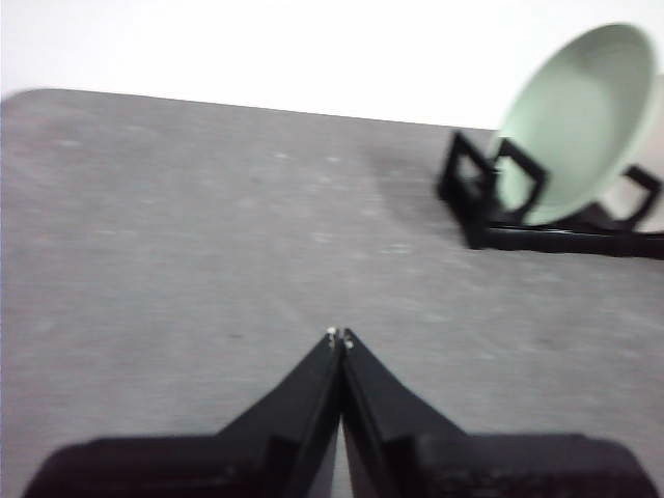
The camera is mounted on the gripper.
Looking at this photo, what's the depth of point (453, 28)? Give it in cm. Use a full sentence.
Point (453, 28) lies at roughly 72.4 cm from the camera.
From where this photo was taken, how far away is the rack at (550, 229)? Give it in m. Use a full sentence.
The camera sees the rack at (550, 229) at a depth of 0.459 m.
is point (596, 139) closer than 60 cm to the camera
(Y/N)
Y
